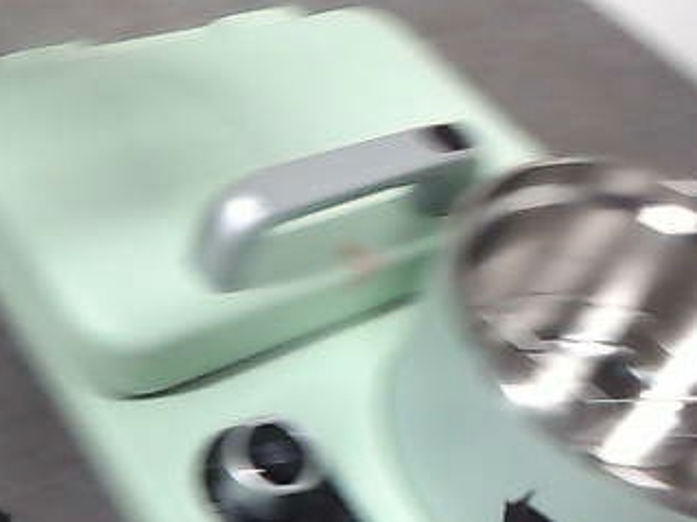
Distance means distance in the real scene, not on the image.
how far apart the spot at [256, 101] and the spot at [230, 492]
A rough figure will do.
Approx. 19 cm.

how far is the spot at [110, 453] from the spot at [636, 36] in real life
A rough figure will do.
Approx. 58 cm.

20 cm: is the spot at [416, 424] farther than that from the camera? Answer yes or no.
Yes.

